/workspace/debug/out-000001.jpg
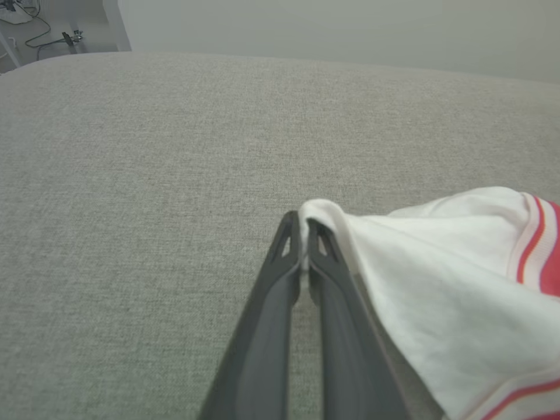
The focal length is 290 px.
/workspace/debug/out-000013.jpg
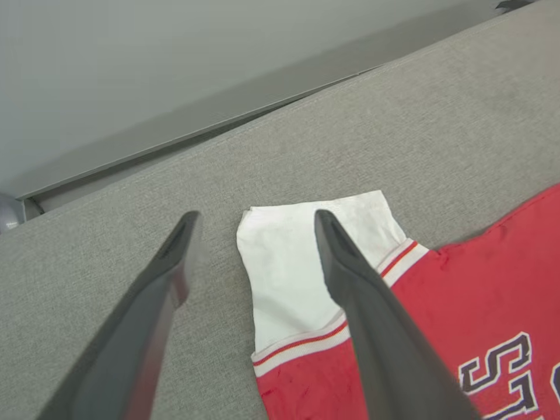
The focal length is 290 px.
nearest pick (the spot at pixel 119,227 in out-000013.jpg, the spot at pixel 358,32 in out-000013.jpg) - the spot at pixel 119,227 in out-000013.jpg
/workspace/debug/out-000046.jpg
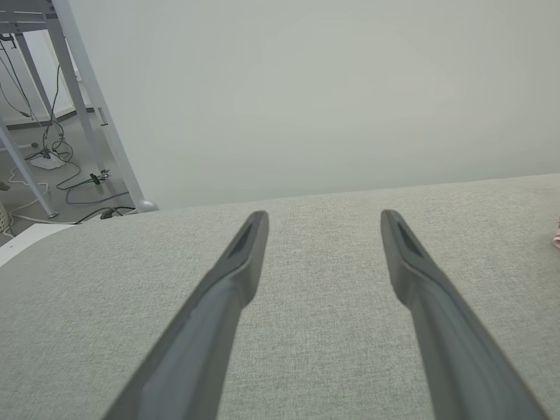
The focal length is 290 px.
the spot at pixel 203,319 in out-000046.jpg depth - 6.6 centimetres
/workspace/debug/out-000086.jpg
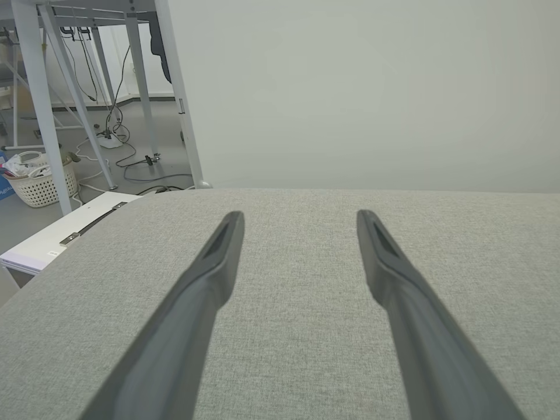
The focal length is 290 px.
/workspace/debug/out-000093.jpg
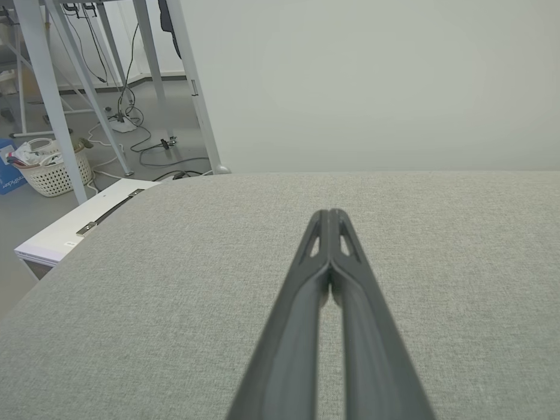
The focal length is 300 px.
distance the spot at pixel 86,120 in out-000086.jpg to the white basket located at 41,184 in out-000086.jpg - 32.7 centimetres
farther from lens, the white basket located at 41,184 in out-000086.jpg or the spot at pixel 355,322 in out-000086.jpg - the white basket located at 41,184 in out-000086.jpg
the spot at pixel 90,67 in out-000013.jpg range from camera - 31.1 centimetres
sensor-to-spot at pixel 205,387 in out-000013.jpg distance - 20.7 centimetres
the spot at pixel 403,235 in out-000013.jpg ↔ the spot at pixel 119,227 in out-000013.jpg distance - 24.5 centimetres
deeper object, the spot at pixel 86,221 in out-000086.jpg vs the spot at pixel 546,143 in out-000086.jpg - the spot at pixel 86,221 in out-000086.jpg
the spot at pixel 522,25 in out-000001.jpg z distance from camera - 45.5 centimetres
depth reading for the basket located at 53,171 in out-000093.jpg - 126.4 centimetres
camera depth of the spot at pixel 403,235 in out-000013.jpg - 24.9 centimetres
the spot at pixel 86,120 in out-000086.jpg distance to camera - 118.2 centimetres
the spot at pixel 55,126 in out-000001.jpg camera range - 21.8 centimetres
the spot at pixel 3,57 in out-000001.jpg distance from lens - 106.4 centimetres
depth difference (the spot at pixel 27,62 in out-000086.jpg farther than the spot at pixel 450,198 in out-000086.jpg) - 38.2 centimetres
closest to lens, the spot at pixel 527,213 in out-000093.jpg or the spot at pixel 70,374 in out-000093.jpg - the spot at pixel 70,374 in out-000093.jpg
